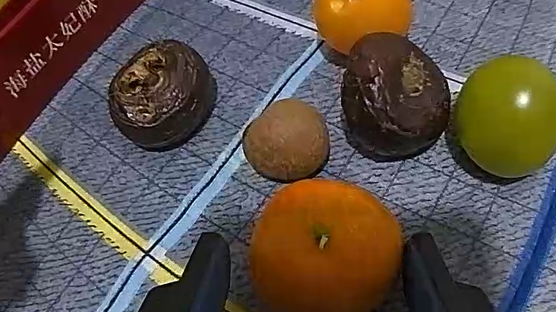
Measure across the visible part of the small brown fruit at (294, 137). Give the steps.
Physical size ≈ 2.6 cm
Opposite edges: (258, 174), (320, 112)
Apparent size = √((320 − 258)² + (174 − 112)²) = 88 px
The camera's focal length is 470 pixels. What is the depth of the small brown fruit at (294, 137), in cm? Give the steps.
Distance = focal length × physical size / apparent size = 470 × 2.6 / 88 = 13.9 cm
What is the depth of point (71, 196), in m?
0.156
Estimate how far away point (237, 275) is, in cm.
13.4
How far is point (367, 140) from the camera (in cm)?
13.9
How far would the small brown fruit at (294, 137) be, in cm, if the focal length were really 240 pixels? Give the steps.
Distance = focal length × physical size / apparent size = 240 × 2.6 / 88 = 7.1 cm
